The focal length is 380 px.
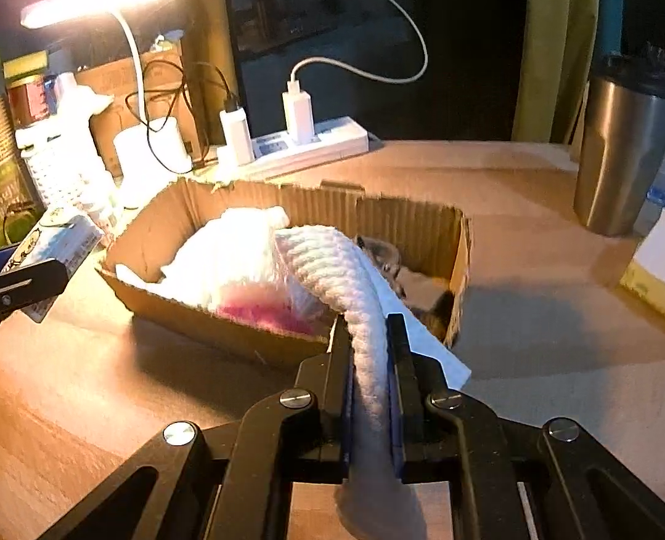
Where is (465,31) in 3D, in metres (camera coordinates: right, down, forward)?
(0.307, -0.559, 0.725)

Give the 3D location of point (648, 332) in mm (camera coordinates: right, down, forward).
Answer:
(243, 58, 218)

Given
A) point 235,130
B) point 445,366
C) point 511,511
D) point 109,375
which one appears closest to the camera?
point 511,511

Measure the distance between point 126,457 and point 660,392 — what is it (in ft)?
1.211

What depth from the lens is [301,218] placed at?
305mm

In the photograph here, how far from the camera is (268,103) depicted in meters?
0.717

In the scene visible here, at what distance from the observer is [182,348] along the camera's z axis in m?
0.274

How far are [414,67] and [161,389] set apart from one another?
0.815 m

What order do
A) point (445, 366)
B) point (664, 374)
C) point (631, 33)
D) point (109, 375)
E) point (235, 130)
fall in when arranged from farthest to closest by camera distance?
point (631, 33) → point (235, 130) → point (109, 375) → point (664, 374) → point (445, 366)

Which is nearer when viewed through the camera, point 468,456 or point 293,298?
point 468,456

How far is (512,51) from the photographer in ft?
2.489

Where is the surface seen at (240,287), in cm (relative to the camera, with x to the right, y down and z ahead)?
(-5.7, 1.2, 22.8)

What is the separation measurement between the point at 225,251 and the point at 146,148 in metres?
0.280

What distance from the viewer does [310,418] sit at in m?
0.079

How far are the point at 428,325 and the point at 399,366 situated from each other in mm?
119

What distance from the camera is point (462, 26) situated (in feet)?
2.353

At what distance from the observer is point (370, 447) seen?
86 millimetres

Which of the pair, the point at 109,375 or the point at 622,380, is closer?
the point at 622,380

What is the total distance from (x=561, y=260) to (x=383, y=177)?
8.62 inches

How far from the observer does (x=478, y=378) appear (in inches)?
9.02

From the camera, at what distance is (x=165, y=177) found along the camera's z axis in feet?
1.464

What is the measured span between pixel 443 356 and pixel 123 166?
0.474 m

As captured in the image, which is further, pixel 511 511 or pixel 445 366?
pixel 445 366
